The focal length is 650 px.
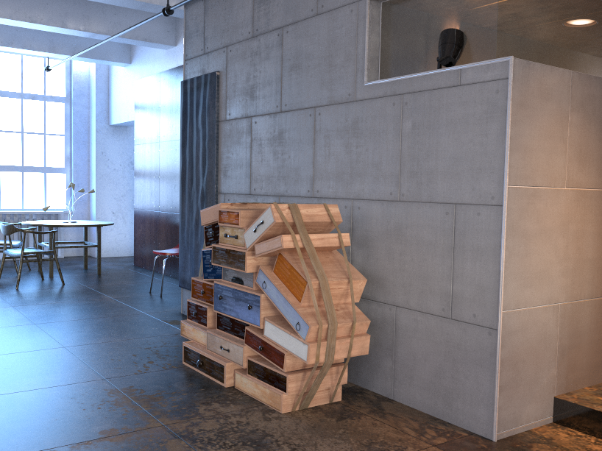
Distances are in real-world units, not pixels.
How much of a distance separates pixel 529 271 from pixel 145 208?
27.2 ft

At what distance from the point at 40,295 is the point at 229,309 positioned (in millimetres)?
4525

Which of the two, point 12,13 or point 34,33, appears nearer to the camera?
point 12,13

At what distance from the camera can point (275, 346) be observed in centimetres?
414

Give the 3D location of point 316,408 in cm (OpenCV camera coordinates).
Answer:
(10, 117, 414)

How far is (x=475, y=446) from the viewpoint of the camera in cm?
353

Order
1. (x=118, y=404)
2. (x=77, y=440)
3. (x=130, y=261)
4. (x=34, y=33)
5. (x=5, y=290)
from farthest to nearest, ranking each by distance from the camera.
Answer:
1. (x=130, y=261)
2. (x=34, y=33)
3. (x=5, y=290)
4. (x=118, y=404)
5. (x=77, y=440)

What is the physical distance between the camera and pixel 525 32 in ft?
12.6

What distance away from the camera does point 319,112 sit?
16.4ft

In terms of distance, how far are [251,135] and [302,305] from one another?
2341 millimetres

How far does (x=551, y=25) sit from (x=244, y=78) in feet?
9.46

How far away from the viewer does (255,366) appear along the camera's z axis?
4.36 metres

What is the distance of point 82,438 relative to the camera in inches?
144

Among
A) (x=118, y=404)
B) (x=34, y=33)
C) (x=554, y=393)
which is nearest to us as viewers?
(x=554, y=393)

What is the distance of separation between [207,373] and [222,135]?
248 centimetres

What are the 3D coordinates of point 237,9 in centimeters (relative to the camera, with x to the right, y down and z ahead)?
(-58, -198, 608)

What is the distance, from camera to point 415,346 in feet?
13.6

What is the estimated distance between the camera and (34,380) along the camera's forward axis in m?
4.72

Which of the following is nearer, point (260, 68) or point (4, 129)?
point (260, 68)

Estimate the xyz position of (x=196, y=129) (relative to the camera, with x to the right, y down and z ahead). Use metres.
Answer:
(-1.06, -0.97, 6.75)

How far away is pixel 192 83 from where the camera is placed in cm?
685

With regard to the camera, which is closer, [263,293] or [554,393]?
[554,393]

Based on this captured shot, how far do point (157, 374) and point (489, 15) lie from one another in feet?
11.0
